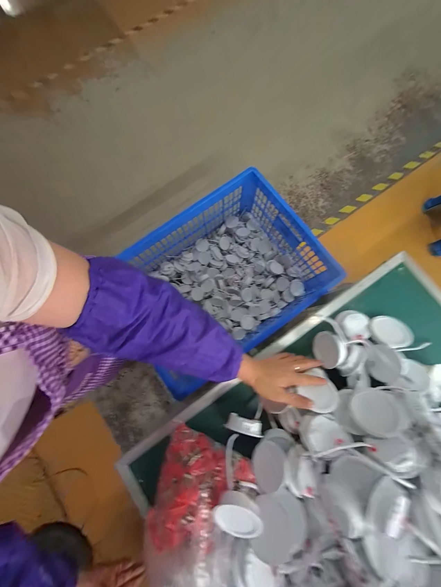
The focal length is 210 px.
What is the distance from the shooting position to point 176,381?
794 millimetres

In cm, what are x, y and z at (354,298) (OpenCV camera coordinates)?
(30.4, 1.1, 46.7)

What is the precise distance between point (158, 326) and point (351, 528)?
1.291 ft

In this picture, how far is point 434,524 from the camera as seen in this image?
291 millimetres

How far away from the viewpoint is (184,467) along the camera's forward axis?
36.0 centimetres

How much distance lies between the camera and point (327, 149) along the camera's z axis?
1.370 metres

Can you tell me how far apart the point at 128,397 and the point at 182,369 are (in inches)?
41.71

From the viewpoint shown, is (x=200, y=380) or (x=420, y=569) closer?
(x=420, y=569)

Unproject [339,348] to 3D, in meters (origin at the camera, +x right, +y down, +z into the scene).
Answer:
(0.234, 0.108, 0.403)

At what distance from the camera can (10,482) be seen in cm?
103.2

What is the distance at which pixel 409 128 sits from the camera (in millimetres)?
1499

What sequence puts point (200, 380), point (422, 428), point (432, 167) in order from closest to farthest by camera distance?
point (422, 428)
point (200, 380)
point (432, 167)

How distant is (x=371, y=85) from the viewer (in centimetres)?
136.4

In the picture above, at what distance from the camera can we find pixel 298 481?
34.3 centimetres

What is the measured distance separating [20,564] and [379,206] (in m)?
1.909

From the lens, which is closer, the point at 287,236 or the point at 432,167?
the point at 287,236

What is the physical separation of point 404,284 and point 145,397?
1262 millimetres

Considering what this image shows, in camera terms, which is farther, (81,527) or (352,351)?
(81,527)

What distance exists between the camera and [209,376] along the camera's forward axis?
346 millimetres

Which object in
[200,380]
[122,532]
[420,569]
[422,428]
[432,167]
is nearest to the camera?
[420,569]

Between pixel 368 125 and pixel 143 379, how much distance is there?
85.69 inches

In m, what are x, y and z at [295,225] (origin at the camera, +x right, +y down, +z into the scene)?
(0.322, -0.293, 0.884)

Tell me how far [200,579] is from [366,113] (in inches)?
87.63
